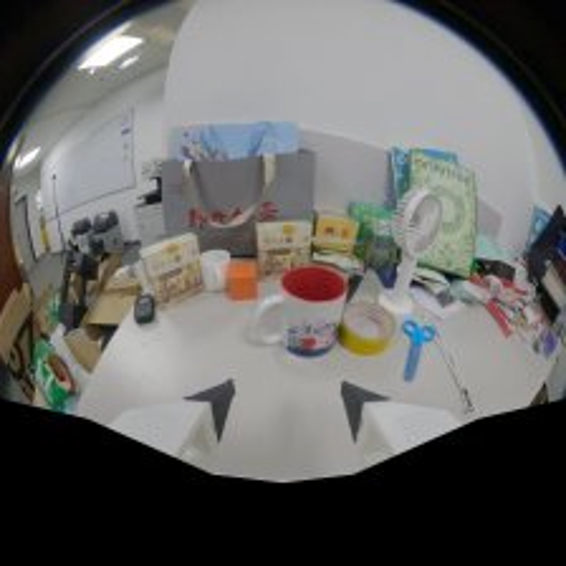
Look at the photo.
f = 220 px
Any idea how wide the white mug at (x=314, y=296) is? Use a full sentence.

To fit around the white mug at (x=314, y=296), the fingers should spread 86 millimeters.

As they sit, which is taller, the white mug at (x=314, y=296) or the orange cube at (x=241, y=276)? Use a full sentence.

The one that's taller is the white mug.

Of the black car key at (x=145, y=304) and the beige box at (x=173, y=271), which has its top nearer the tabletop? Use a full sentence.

Of the black car key at (x=145, y=304) and the beige box at (x=173, y=271), the black car key is less tall.

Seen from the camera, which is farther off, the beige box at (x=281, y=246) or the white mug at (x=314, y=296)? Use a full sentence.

Comparing the white mug at (x=314, y=296) and the beige box at (x=281, y=246), the more distant object is the beige box.

